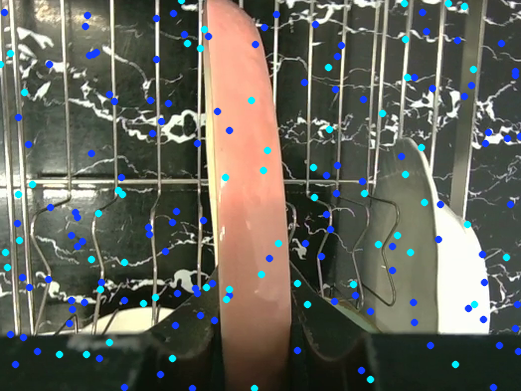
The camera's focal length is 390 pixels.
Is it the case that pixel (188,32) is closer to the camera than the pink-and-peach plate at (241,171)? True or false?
False.
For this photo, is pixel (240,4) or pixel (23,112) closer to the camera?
Pixel (23,112).
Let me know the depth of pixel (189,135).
316 mm.
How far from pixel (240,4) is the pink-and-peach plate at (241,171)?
276 mm.
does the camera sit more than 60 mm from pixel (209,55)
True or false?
True.
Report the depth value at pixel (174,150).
313 mm.
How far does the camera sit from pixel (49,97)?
279 mm.
